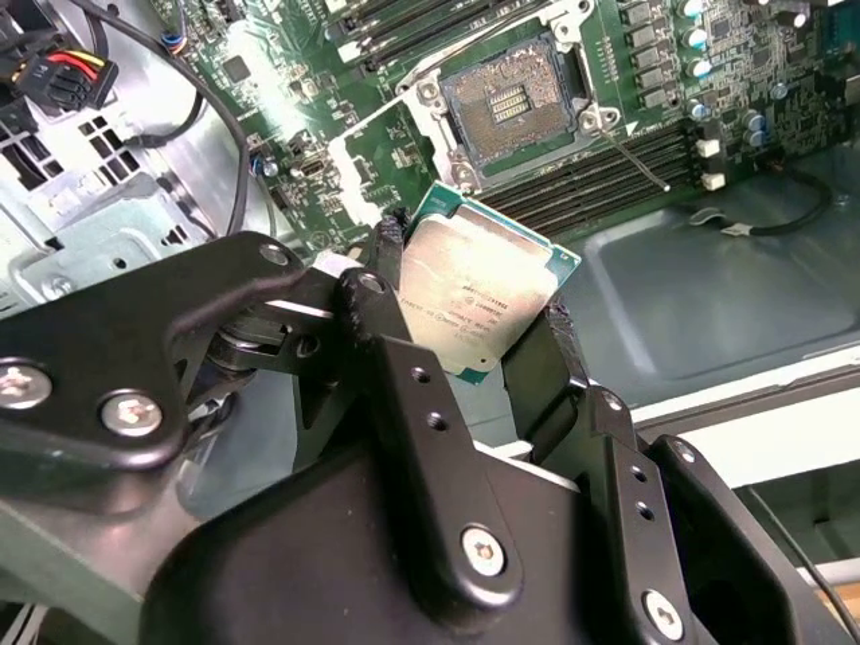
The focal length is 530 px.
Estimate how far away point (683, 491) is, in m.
0.11
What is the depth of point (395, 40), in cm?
25.8
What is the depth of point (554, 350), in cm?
13.9
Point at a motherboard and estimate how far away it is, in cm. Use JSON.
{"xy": [569, 113], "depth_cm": 27.6}
